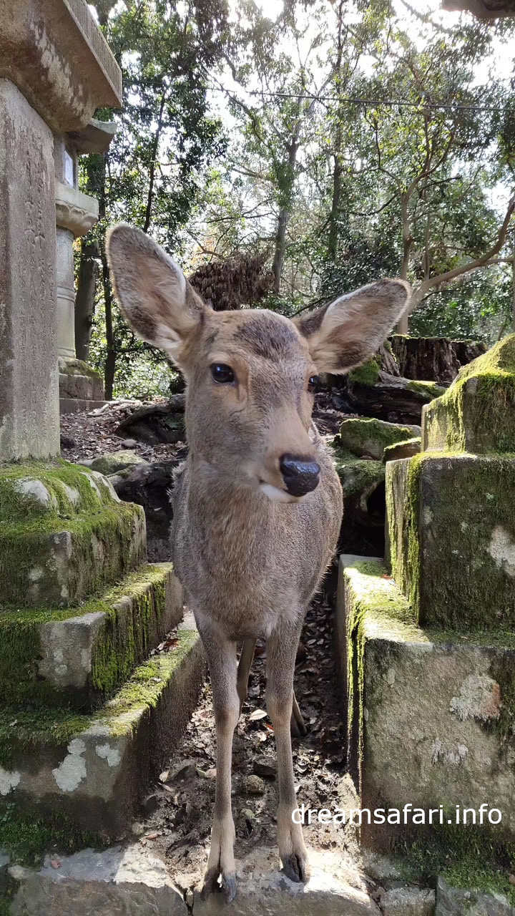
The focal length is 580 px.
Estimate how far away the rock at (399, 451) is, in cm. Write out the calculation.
Edges: (383, 454), (420, 445)
Physical size ~ 25.9 cm
Apparent size = sqrt((420 - 383)**2 + (454 - 445)**2) = 38 px
Distance = focal length * physical size / apparent size = 580 * 25.9 / 38 = 395.3 cm
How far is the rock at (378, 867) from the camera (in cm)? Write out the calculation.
Edges: (360, 858), (401, 880)
Physical size ~ 16.4 cm
Apparent size = sqrt((401 - 360)**2 + (880 - 858)**2) = 47 px
Distance = focal length * physical size / apparent size = 580 * 16.4 / 47 = 202.4 cm
